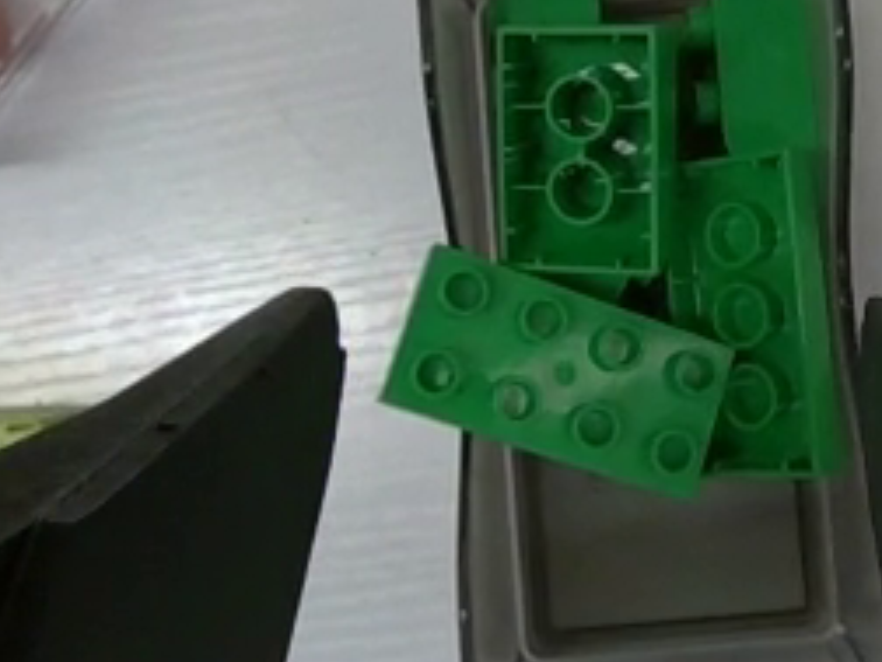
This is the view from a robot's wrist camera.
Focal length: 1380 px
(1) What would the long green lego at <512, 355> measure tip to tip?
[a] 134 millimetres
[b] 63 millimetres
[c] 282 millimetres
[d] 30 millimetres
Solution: [b] 63 millimetres
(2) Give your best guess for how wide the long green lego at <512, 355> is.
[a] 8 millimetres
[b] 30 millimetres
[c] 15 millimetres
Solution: [b] 30 millimetres
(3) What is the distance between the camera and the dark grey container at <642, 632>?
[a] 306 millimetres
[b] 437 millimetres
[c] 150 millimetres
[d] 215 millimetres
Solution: [a] 306 millimetres
